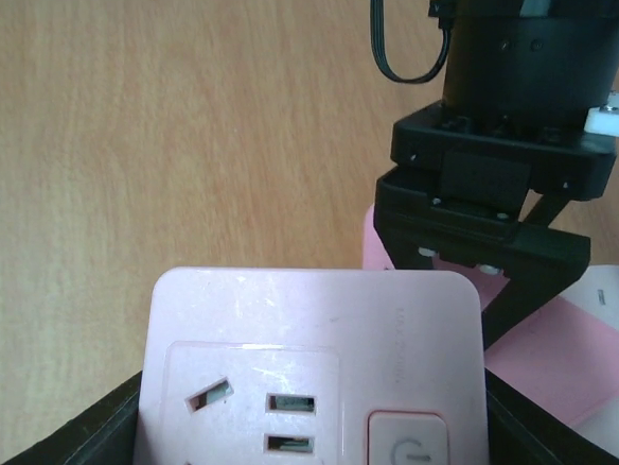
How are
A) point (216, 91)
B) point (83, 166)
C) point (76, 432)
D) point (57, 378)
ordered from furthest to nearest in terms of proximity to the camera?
point (216, 91) > point (83, 166) > point (57, 378) > point (76, 432)

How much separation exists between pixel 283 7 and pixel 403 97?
10.3 centimetres

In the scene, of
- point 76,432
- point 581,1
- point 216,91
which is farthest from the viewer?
point 216,91

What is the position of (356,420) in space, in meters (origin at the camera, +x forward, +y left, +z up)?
(0.064, -0.007, -0.029)

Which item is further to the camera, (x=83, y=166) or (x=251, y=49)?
(x=251, y=49)

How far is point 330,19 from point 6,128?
0.693 ft

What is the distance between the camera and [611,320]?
0.648 ft

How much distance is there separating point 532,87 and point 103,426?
0.14m

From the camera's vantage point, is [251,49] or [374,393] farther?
[251,49]

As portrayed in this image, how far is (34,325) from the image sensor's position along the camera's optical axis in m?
0.20

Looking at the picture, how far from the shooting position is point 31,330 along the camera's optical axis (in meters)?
0.20

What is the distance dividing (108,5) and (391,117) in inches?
7.61

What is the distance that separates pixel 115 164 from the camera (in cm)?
22.9

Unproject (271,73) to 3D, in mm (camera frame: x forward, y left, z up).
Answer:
(266, 24, 101)

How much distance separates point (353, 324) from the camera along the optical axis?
69 millimetres

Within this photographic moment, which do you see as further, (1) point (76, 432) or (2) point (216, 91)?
(2) point (216, 91)

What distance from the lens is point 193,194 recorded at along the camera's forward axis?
0.23m

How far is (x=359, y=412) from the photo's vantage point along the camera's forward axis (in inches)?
2.53

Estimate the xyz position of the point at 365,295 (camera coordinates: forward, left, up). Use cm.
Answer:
(7.0, -0.9, -1.1)

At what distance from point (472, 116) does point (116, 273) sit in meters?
0.18

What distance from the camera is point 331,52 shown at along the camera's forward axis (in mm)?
280

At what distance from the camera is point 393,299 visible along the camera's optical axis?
70 mm

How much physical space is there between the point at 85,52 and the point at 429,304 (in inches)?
10.44
